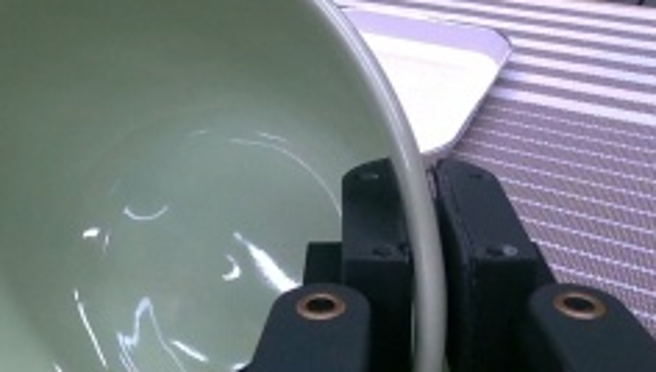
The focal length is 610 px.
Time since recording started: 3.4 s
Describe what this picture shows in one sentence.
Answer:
A black gripper is holding the rim of a shiny green bowl, with a white tray behind it on a striped surface.
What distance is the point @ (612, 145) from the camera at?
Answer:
About 335 mm
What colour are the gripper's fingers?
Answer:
Black
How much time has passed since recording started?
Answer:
3.4 s
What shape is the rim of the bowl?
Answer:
The rim of the bowl is curved, like part of a circle.
